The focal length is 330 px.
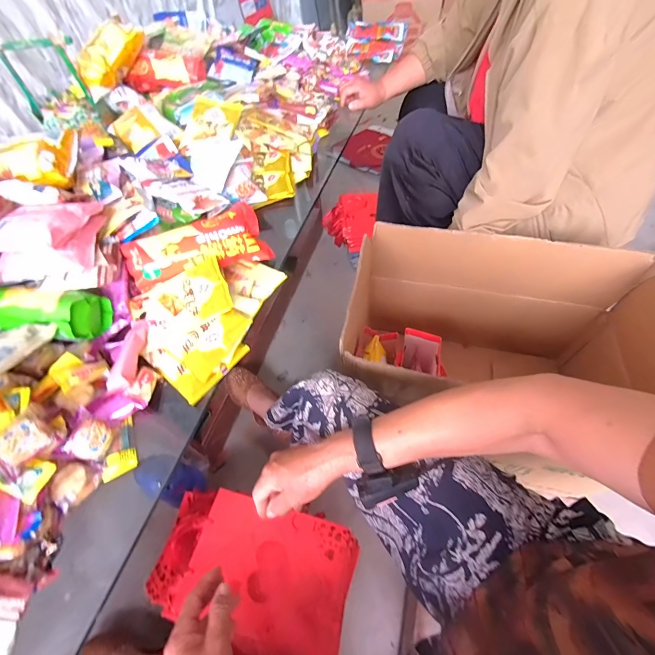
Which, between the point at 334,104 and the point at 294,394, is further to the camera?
the point at 334,104

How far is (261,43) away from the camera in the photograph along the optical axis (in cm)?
105.9

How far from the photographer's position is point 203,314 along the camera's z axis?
48.0 centimetres

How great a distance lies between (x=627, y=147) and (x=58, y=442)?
965 mm

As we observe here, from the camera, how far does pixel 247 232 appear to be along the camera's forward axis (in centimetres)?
54.2

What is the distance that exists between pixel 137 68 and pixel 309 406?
0.946 m

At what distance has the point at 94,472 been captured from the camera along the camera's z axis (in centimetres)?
39.1

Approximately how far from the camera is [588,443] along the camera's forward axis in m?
0.253

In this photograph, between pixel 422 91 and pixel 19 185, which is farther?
pixel 422 91

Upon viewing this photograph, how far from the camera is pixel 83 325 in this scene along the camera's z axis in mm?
451

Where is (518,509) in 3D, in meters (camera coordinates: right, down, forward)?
(0.222, 0.212, 0.386)

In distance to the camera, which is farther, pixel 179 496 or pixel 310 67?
pixel 310 67

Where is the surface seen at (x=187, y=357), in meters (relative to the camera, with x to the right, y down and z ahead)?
(-0.194, 0.041, 0.460)

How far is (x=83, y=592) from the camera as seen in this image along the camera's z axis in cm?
40.5

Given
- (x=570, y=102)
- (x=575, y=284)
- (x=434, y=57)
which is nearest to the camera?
(x=570, y=102)

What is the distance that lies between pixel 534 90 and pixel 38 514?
2.786 ft

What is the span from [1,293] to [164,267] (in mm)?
209

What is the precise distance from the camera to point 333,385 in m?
0.447

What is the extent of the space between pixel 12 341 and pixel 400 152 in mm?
747

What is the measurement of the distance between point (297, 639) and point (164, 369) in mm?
500

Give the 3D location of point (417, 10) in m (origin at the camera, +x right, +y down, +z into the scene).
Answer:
(0.472, -1.672, 1.753)

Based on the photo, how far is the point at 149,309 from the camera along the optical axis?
50.4cm

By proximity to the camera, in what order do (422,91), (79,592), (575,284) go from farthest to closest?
(422,91)
(575,284)
(79,592)
